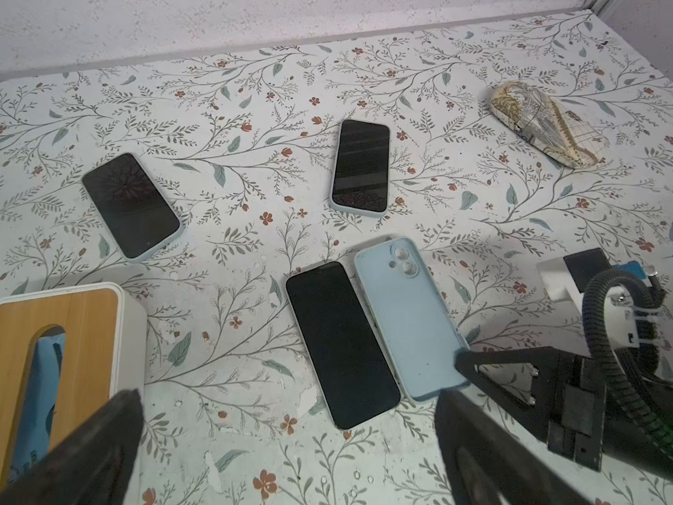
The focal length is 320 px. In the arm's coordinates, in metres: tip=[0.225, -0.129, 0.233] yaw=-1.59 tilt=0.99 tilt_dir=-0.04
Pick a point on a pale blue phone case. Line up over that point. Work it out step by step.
Pale blue phone case: at (423, 340)
Going straight down, the gripper lands at: (287, 415)
Error right in the image ≈ 0.140 m
Error up in the image ≈ 0.062 m
Image right, in the arm's axes = (cos(yaw), sin(yaw)) = (cos(-1.59), sin(-1.59)) = (-0.019, -1.000)
Image up, in the arm's axes = (-sin(yaw), cos(yaw)) = (1.000, -0.019)
Move = error right · image right + error up · image up = 0.140 · (-0.019, -1.000) + 0.062 · (1.000, -0.019) = (0.059, -0.141) m
Target = tip + move = (0.225, -0.129) + (0.059, -0.141) = (0.284, -0.270) m
Distance to move = √(0.059² + (-0.141)²) = 0.153 m
Lined up already (within 0.02 m)? 0.153 ≥ 0.02, so no
